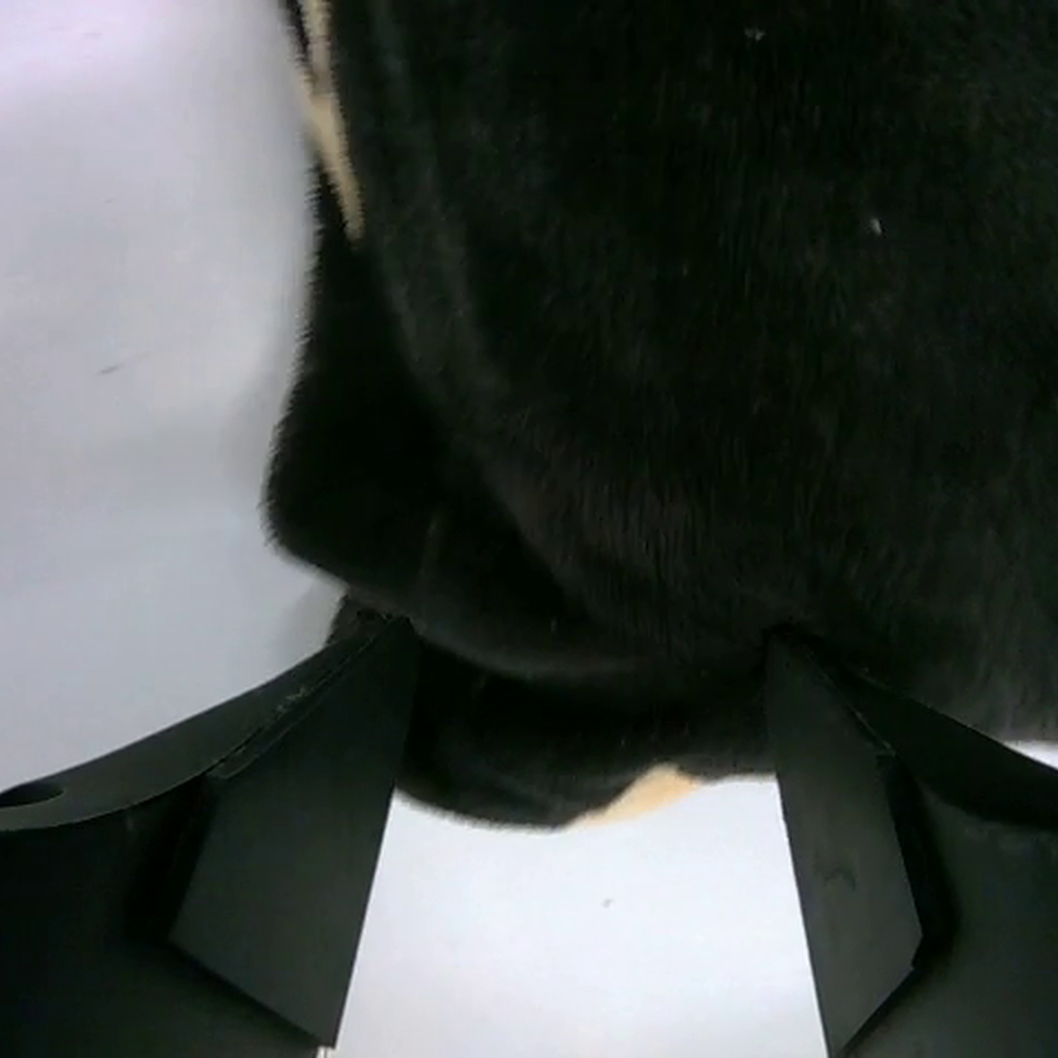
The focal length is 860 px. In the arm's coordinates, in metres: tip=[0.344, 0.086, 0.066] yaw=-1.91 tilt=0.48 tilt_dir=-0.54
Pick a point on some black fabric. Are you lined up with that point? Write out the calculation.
Black fabric: pixel (787, 331)
Going straight down, the gripper lands at: (584, 635)
Gap right in the picture ≈ 0.032 m
Gap up in the picture ≈ 0.051 m
Picture right, in the arm's axes = (cos(yaw), sin(yaw)) = (cos(-1.91), sin(-1.91)) = (-0.333, -0.943)
Picture up, in the arm's axes = (-sin(yaw), cos(yaw)) = (0.943, -0.333)
Move = gap right × picture right + gap up × picture up = 0.032 × (-0.333, -0.943) + 0.051 × (0.943, -0.333) = (0.037, -0.047) m
Goal = tip + move = (0.344, 0.086) + (0.037, -0.047) = (0.381, 0.039) m
Length of the move = √(0.037² + (-0.047)²) = 0.060 m
Lined up (within 0.02 m)? 0.060 ≥ 0.02, so no
